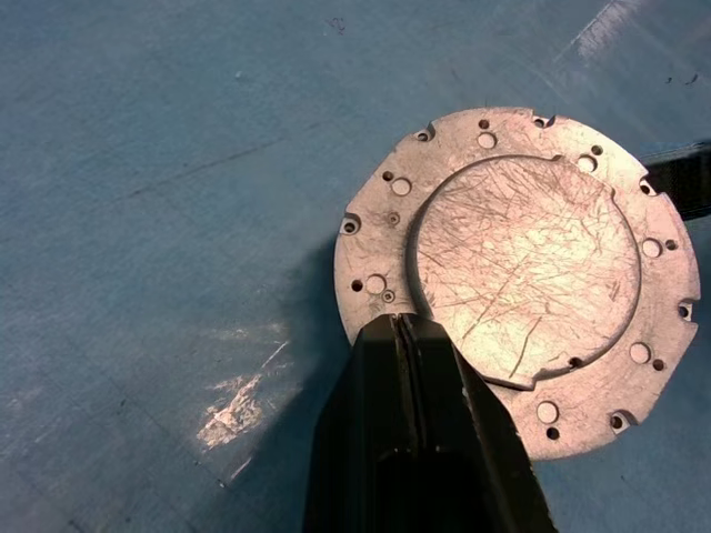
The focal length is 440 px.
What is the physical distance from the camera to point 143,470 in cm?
10.9

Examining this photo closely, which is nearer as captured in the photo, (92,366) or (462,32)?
(92,366)

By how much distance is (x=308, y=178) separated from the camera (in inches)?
6.13

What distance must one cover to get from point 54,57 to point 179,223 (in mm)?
74

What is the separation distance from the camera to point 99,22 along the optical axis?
0.153m

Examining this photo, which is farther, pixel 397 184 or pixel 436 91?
pixel 436 91

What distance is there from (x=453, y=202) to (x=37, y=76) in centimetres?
14.0

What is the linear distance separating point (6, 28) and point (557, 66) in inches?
9.86

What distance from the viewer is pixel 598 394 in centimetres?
10.1

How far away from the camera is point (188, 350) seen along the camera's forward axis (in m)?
0.122

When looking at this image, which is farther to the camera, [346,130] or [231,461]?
[346,130]

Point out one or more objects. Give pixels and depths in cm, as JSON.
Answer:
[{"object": "lid", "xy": [522, 267], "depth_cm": 10.9}]

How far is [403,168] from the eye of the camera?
11.8 centimetres

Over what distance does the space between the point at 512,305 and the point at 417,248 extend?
27 mm

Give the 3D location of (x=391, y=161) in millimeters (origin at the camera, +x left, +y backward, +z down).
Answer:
(-10, -119, -29)

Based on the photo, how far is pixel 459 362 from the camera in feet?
0.249

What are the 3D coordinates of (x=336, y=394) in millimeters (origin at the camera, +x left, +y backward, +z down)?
(4, -75, 22)

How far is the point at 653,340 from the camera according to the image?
0.108 metres
